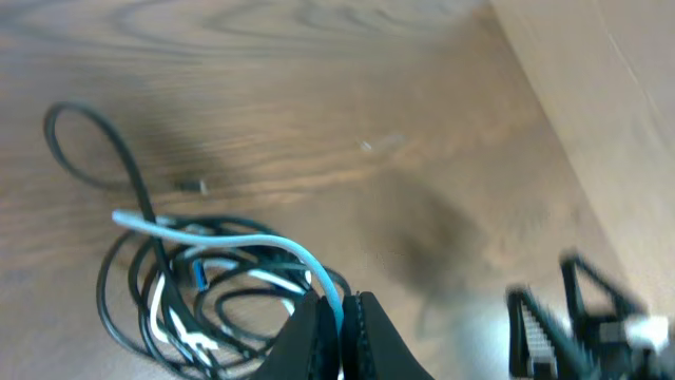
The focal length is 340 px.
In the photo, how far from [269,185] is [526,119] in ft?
2.05

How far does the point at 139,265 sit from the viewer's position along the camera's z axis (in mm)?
312

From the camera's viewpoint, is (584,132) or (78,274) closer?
(78,274)

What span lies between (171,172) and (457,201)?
0.42m

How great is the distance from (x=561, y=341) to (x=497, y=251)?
30.7 centimetres

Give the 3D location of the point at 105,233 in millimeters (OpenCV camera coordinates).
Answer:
(-213, 39, 308)

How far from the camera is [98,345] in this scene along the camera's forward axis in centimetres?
28.1

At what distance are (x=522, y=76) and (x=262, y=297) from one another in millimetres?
782

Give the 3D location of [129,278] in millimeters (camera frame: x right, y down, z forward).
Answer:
(-190, 79, 305)

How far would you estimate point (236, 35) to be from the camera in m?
0.44

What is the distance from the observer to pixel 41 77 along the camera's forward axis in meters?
0.32

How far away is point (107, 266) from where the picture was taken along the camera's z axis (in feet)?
0.99

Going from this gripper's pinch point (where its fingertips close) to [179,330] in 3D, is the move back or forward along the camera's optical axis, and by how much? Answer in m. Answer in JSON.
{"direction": "forward", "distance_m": 0.207}

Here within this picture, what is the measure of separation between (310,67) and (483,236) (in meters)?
0.38

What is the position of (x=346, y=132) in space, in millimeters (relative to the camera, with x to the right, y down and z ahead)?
(9, -82, 485)

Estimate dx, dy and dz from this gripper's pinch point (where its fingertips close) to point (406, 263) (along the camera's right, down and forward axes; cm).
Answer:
(9.1, 6.5, 37.1)

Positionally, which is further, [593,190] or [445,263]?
[593,190]

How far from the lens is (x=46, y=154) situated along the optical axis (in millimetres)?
304

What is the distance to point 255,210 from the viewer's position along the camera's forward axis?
38.4 centimetres

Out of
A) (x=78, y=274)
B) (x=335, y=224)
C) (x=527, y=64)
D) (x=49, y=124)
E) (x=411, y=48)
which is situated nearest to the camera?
(x=78, y=274)

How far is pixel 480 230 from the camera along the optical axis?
1.840 ft

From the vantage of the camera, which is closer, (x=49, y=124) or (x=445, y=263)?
(x=49, y=124)

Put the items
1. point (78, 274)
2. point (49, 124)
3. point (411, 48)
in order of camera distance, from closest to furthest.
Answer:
point (78, 274) < point (49, 124) < point (411, 48)

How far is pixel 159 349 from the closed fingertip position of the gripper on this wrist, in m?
0.28

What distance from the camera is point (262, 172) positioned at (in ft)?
1.32

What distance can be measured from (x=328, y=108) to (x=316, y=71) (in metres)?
0.06

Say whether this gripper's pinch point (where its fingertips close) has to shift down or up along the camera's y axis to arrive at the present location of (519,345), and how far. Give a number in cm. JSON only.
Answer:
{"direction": "down", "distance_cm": 9.4}
